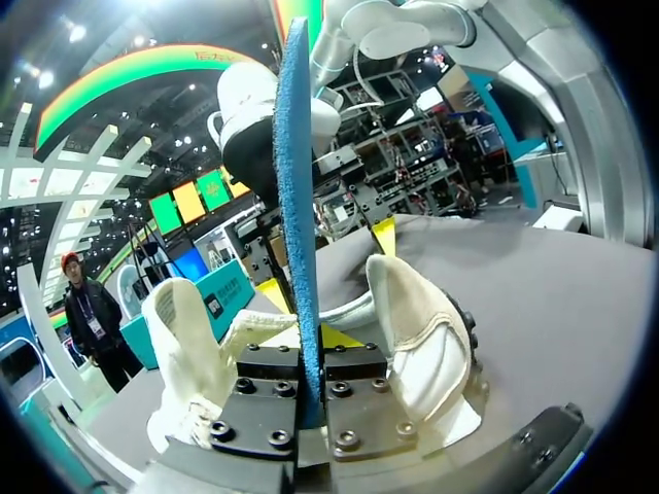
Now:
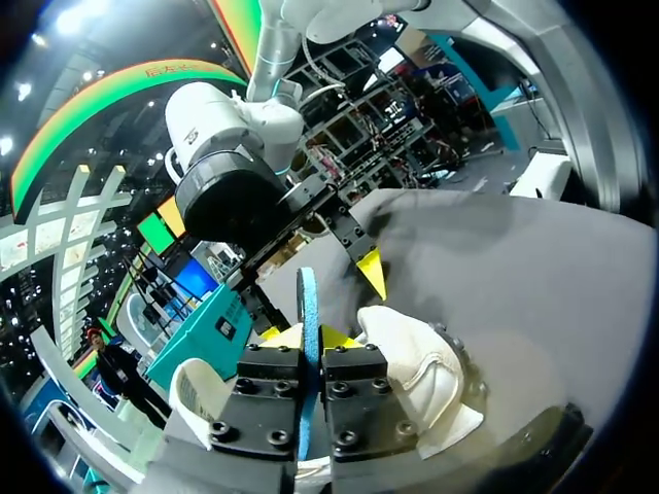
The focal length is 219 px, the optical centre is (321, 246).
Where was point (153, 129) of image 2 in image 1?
[189, 111]
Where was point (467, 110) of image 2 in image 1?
[493, 161]
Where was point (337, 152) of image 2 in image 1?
hidden
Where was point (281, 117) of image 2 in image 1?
[322, 111]
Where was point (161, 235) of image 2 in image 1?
[170, 216]
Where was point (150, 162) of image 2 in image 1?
[178, 143]
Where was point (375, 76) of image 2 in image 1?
[411, 111]
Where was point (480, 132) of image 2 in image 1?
[501, 184]
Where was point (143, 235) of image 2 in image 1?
[153, 211]
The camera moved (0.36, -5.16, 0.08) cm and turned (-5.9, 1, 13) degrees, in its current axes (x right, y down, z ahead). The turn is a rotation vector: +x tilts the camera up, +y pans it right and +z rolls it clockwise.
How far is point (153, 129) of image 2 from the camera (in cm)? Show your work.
Match in image 1: (189, 111)
Lens distortion: too large to triangulate
Depth by eye: about 355.2 cm
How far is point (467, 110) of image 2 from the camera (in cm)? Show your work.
Match in image 1: (493, 161)
Lens distortion: too large to triangulate
Depth by eye: about 267.6 cm
